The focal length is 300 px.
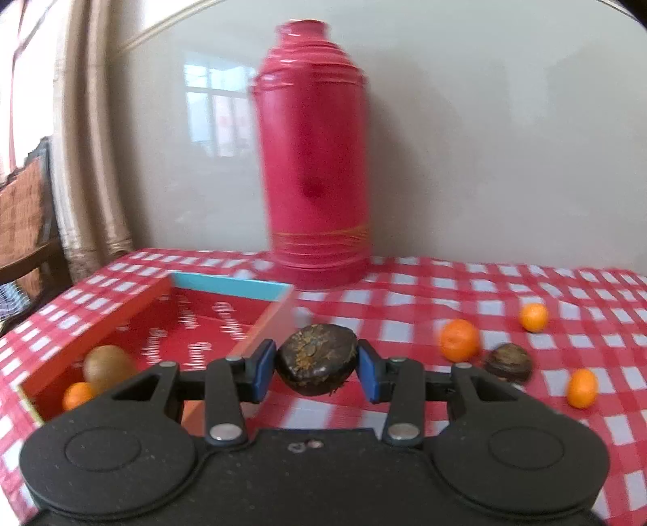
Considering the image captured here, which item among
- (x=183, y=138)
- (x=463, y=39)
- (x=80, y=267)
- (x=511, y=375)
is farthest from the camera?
(x=80, y=267)

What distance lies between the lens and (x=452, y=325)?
244 millimetres

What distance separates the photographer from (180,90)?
1.615 feet

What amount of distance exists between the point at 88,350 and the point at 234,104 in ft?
1.530

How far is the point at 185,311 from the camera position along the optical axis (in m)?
0.352

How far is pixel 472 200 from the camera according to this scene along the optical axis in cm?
41.7

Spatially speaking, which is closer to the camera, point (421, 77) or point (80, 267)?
point (421, 77)

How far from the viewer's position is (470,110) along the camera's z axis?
0.361m

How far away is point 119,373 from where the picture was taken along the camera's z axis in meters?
0.193

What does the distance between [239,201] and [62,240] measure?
564 millimetres

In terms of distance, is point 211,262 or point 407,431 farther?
point 211,262

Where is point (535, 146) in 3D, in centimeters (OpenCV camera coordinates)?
(34.0, -19.9, 34.2)

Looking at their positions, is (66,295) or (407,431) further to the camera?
(66,295)

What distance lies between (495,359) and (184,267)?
0.484 metres

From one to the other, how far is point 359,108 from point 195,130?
36.2cm

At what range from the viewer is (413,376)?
0.272 ft

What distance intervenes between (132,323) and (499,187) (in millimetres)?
533

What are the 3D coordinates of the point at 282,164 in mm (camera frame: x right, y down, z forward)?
(-40, -130, 338)

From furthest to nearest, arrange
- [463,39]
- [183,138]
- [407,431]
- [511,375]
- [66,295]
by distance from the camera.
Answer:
[183,138]
[66,295]
[463,39]
[511,375]
[407,431]

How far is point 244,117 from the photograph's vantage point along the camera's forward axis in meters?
0.480

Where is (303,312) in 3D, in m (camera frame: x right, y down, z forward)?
(-0.015, 0.043, 0.343)

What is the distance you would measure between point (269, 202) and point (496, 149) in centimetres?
35.0

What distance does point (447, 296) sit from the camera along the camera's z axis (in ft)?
1.139
